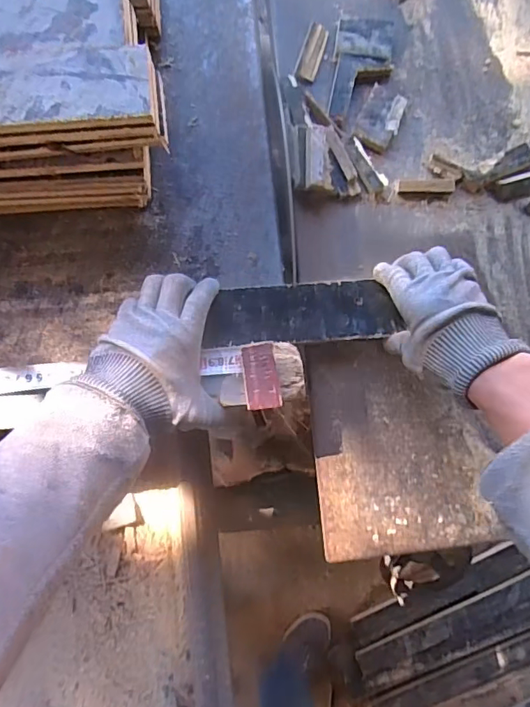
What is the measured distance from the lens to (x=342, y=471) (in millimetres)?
531

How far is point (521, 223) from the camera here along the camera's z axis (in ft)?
1.83

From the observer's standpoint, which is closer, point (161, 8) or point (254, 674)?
point (161, 8)

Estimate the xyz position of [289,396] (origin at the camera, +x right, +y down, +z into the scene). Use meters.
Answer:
(0.023, 0.041, 0.476)

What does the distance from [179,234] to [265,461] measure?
1.870 feet

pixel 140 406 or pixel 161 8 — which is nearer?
pixel 140 406

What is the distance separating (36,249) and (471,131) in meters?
0.49

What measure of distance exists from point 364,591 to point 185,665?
681 mm

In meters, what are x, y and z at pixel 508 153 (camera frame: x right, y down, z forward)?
(0.265, -0.217, 0.547)

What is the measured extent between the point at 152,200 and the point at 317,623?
1021 mm

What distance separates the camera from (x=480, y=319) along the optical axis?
423 millimetres

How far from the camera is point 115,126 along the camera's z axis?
1.358 ft

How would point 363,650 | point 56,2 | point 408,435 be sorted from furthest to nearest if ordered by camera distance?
point 363,650
point 408,435
point 56,2

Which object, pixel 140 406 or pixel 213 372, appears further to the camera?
pixel 213 372

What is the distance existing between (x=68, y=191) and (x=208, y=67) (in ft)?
0.70

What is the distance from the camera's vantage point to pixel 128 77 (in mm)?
408

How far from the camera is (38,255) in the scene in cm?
53.7

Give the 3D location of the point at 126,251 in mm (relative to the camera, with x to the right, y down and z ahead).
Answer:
(-148, -109, 537)

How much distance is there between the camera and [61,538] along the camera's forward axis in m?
0.32

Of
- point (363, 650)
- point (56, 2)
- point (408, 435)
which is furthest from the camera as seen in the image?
point (363, 650)

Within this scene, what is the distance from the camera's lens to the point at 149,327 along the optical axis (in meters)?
0.44

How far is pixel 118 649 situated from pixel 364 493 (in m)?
0.34

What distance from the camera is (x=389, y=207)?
21.68 inches
